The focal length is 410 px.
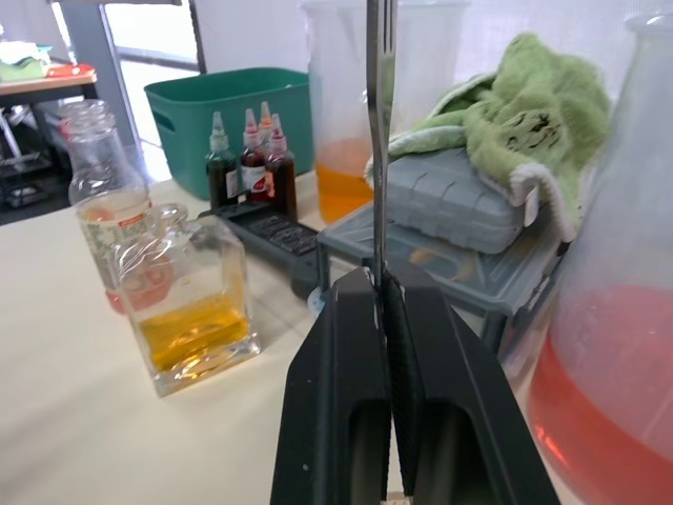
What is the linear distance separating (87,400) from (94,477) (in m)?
0.070

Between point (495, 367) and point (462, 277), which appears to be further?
point (462, 277)

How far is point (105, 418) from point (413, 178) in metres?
0.302

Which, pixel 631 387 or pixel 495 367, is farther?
pixel 631 387

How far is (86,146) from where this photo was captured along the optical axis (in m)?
0.332

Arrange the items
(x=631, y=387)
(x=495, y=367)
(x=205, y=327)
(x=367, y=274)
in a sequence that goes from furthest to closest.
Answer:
1. (x=205, y=327)
2. (x=631, y=387)
3. (x=367, y=274)
4. (x=495, y=367)

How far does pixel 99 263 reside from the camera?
1.229 ft

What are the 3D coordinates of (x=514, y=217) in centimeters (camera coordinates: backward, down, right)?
(-29.9, -2.3, 13.0)

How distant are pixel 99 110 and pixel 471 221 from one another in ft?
1.013

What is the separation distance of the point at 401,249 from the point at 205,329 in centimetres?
16.6

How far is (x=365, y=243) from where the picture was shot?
340 mm

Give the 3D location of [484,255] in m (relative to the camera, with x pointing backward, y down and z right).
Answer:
(-0.327, 0.005, 0.117)

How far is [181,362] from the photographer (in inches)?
12.62

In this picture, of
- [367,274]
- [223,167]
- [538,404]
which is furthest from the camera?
[223,167]

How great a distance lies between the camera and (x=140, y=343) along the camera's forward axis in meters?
0.300

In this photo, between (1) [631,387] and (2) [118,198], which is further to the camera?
(2) [118,198]

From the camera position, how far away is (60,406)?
312 millimetres

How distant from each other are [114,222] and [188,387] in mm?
154

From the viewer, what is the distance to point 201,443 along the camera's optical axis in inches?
11.46

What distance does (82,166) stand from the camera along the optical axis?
339 millimetres

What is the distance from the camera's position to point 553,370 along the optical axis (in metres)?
0.255

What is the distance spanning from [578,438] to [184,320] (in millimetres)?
268

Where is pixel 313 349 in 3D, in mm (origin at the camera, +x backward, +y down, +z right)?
(-69, 17, -4)
